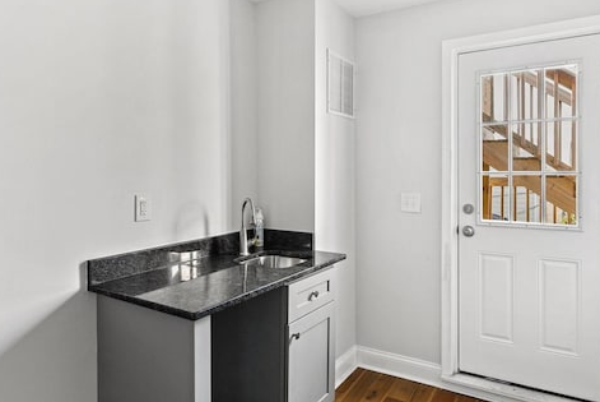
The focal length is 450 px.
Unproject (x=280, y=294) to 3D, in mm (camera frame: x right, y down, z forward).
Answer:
(-82, 406, 1943)

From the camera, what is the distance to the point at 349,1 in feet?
9.06

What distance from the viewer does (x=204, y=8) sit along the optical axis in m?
2.40

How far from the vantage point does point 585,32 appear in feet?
7.61

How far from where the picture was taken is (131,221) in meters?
2.00

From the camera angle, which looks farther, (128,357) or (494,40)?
(494,40)

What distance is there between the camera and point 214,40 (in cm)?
247

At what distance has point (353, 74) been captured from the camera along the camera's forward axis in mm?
2977

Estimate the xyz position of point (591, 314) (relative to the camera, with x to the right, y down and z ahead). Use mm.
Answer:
(1540, 599, 2319)

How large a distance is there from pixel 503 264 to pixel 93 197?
218cm

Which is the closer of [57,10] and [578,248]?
[57,10]

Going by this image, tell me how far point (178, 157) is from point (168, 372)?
105 cm

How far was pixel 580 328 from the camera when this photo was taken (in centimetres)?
235

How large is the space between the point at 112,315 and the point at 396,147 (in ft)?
6.31

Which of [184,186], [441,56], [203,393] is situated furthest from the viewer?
[441,56]

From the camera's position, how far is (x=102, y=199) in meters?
1.88

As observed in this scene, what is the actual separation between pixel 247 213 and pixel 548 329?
1.82 metres

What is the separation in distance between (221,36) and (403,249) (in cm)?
168

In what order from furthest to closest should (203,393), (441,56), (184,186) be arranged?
(441,56) > (184,186) > (203,393)

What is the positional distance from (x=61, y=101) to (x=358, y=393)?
218 centimetres

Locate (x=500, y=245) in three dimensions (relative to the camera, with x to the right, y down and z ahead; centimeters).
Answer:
(116, 26, 257)

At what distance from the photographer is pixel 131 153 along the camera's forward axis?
2005mm

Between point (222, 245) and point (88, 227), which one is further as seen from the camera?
point (222, 245)
